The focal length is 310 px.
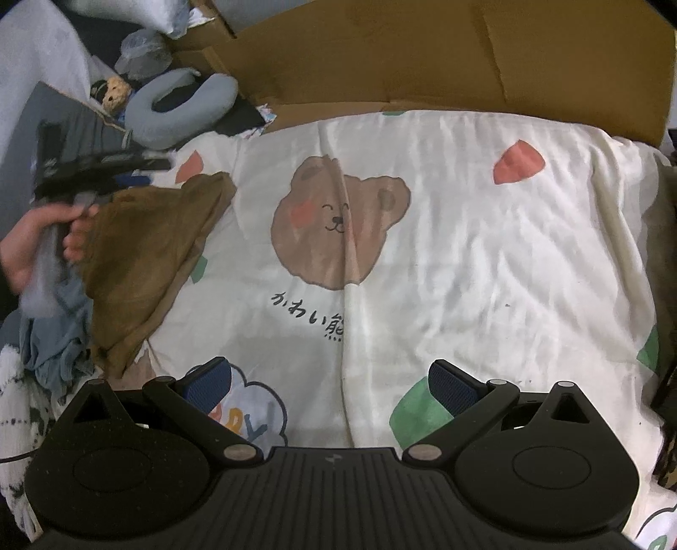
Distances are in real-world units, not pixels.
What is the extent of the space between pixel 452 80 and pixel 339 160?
0.677 feet

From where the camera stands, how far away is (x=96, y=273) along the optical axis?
1.402 feet

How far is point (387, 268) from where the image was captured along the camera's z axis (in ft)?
0.970

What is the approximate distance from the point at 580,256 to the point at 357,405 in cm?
23.4

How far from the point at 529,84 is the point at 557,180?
0.480 ft

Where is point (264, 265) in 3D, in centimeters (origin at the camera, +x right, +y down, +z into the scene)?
(-8.6, -2.9, 37.4)

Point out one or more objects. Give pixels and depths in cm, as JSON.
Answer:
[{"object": "cream blanket", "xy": [486, 262], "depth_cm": 25.7}]

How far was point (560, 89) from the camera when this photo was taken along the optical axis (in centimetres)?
24.9

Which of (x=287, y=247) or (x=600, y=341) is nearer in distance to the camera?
(x=600, y=341)

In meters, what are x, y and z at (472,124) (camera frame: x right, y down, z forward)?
(0.176, -0.212, 0.339)

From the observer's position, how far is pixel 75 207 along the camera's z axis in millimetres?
252

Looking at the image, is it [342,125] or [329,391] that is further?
[342,125]

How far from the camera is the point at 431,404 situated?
0.224 m

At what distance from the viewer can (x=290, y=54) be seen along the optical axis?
47.5 centimetres

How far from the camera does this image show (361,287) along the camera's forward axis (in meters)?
0.294

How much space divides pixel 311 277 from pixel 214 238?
20.4 centimetres

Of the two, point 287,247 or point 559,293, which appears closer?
point 559,293

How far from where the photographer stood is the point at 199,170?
52.6cm
